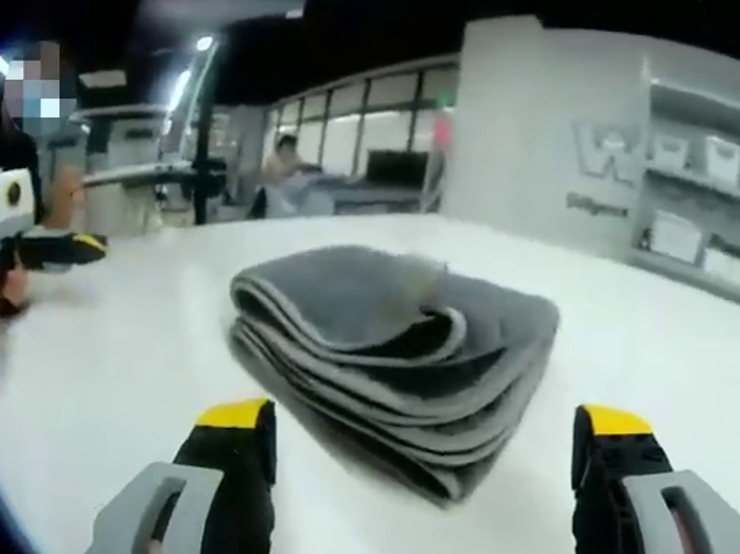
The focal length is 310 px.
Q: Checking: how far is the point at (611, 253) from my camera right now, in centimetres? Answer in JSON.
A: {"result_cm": 190.2}
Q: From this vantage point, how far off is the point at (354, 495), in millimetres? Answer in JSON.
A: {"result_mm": 109}
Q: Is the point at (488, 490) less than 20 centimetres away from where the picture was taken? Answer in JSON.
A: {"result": true}
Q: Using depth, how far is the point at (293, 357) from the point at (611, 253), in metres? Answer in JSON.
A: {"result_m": 2.636}
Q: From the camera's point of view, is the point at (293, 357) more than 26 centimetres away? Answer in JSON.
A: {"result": false}
